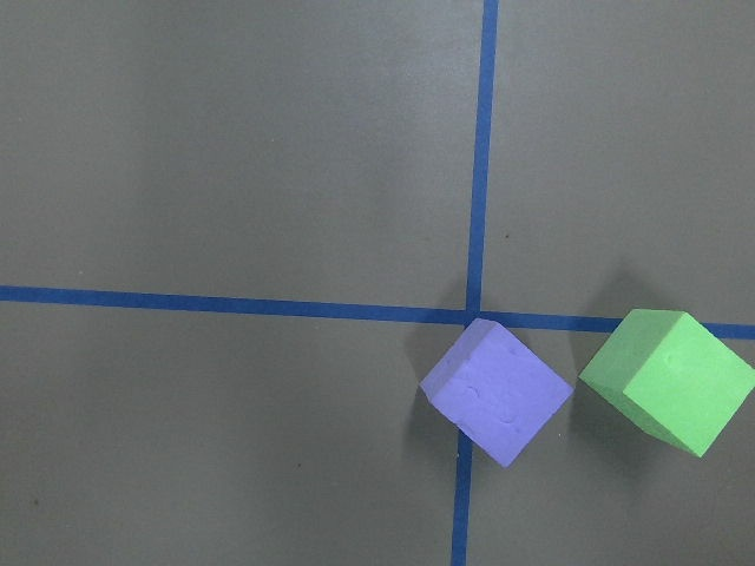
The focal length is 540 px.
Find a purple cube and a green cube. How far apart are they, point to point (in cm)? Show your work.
Purple cube: at (497, 389), depth: about 30.9 cm
Green cube: at (668, 380), depth: about 31.1 cm
Difference across the image: about 9.8 cm
Depth difference = 31.1 - 30.9 = 0.2 cm
Total distance = sqrt(difference across the image^2 + depth difference^2) = sqrt(9.8^2 + 0.2^2) = 9.8 cm
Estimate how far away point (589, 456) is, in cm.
36.9
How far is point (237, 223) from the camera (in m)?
0.36
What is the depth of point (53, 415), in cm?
35.7
